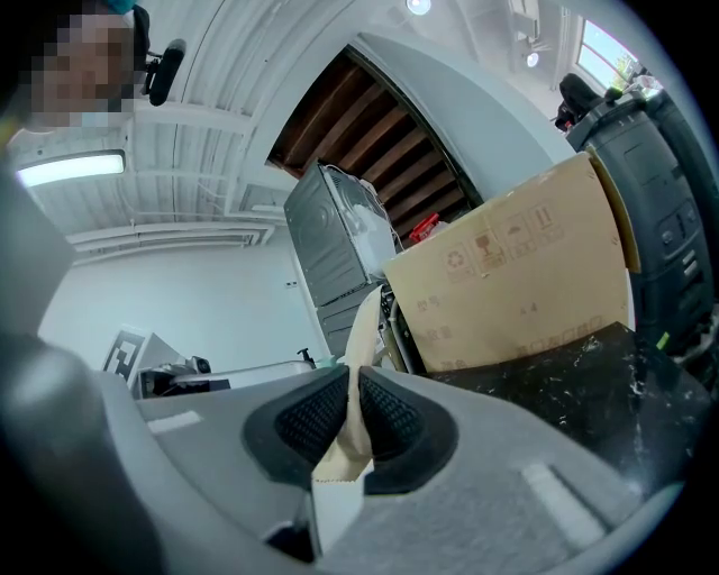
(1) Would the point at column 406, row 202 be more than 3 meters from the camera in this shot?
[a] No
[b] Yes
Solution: a
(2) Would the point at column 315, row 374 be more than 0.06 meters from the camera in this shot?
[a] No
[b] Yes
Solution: b
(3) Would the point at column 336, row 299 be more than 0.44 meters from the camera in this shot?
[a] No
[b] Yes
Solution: b
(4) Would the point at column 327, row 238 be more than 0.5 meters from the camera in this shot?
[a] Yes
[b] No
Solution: a
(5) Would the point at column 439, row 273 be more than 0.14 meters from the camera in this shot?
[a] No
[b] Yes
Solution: b
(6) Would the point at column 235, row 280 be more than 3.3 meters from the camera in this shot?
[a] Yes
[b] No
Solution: b
